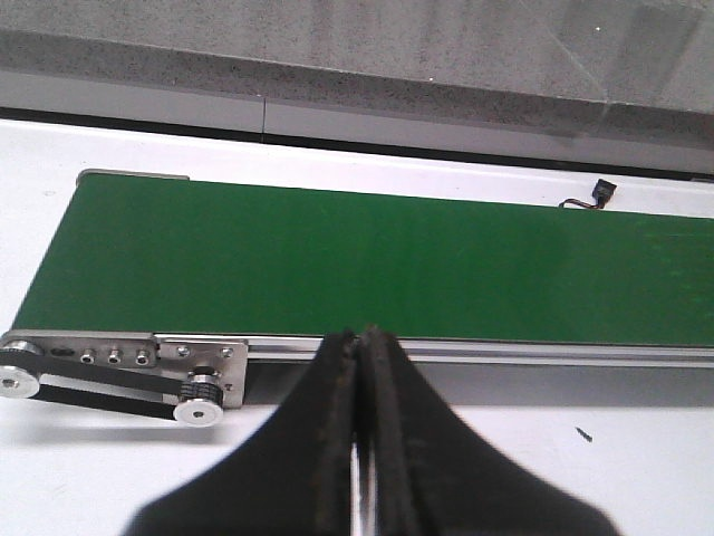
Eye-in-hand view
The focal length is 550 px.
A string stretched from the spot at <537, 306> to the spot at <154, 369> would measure 25.3 centimeters.
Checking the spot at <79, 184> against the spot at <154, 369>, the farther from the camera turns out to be the spot at <79, 184>.
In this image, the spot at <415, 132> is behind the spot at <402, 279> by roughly 24.6 centimeters.
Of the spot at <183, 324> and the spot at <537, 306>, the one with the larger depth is the spot at <537, 306>.
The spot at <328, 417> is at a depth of 7.8 centimeters.
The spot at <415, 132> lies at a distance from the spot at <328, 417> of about 57.3 centimeters.
